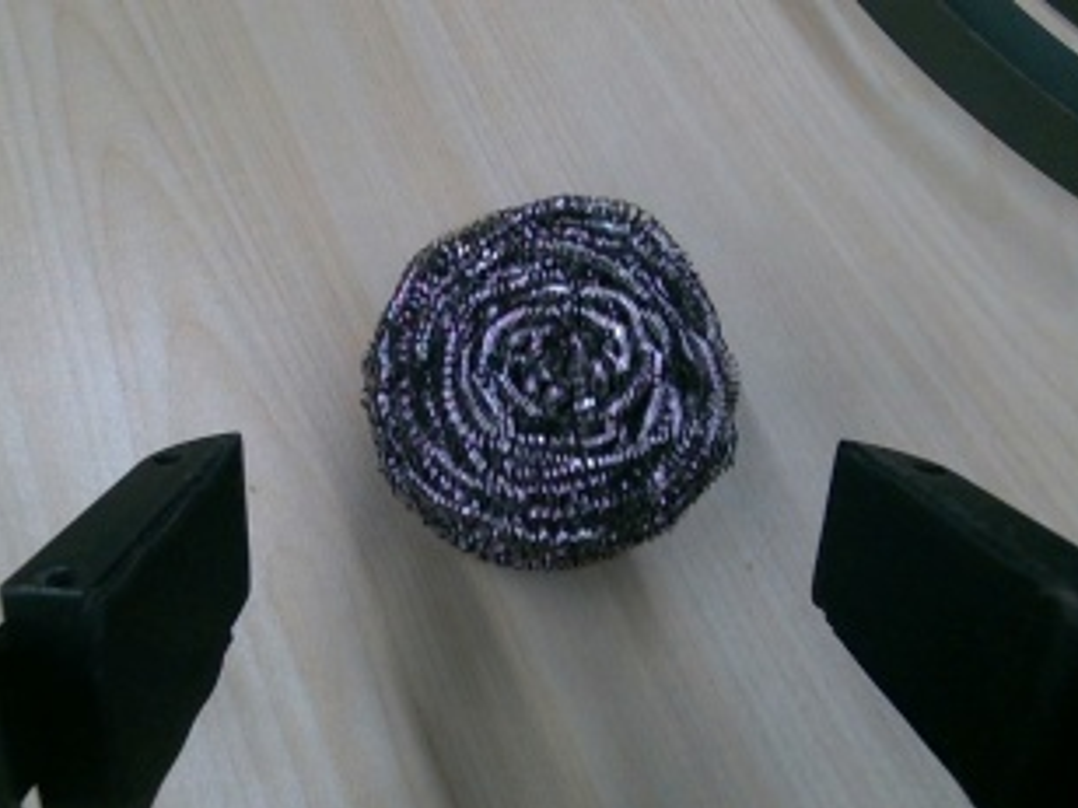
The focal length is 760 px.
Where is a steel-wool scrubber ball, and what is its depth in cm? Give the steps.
Position in the image: (554, 386)
Edge pixels: (484, 217), (610, 555)
Apparent size = sqrt((610 - 484)^2 + (555 - 217)^2) = 361 px
Actual size: about 5.6 cm
Depth = focal length * actual size / apparent size = 760 * 5.6 / 361 = 11.8 cm
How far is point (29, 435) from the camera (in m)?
0.15
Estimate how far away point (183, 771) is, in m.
0.14
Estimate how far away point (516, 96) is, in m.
0.17
